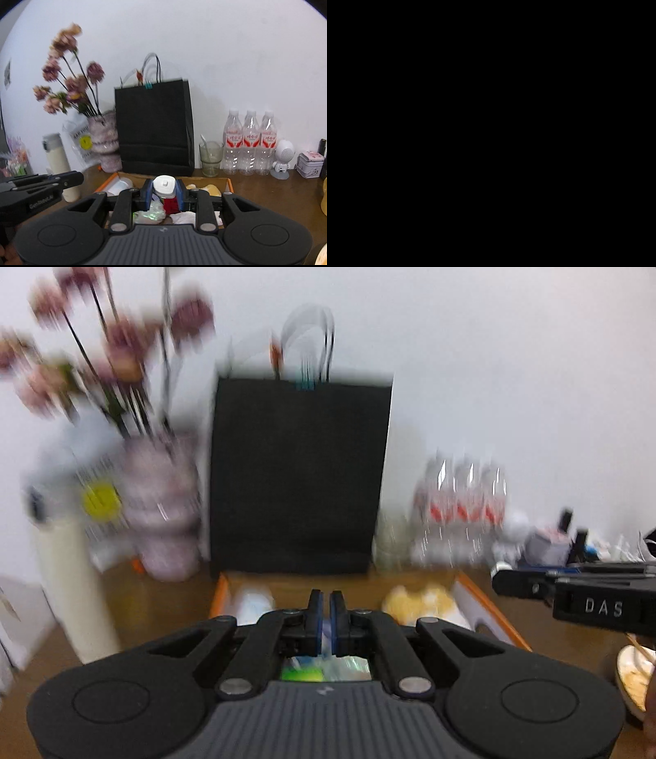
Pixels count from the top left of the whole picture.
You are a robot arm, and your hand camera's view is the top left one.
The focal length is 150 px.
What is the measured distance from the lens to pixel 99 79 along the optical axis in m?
0.411

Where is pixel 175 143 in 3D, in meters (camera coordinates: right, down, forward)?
(0.034, -0.011, 0.451)

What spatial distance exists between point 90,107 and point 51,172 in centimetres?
93.8

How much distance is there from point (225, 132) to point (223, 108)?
8.3 cm

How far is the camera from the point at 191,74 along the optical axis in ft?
1.517

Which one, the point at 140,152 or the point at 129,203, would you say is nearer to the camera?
the point at 129,203

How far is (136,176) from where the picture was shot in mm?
429

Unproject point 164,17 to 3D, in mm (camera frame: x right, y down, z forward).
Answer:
(-1, -470, 398)

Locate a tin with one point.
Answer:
(309,164)

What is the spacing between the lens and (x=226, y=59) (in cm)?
40.5

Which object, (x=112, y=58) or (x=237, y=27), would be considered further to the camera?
(x=112, y=58)

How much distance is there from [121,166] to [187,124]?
1.100 feet

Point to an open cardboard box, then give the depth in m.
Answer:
(228, 181), 0.343 m

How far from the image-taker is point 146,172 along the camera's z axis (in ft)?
1.722

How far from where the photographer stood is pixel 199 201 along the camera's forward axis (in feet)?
0.266

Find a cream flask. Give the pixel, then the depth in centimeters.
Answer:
[59,160], 36.9 centimeters

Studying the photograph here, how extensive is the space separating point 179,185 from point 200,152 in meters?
0.407

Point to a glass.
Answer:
(210, 159)

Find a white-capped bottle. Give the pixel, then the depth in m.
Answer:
[164, 185], 0.142 m

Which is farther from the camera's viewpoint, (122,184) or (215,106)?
(215,106)

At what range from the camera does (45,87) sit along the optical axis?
1.482 ft

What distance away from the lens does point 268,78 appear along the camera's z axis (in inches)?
14.94

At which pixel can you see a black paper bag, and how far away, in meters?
[155, 130], 0.465 meters
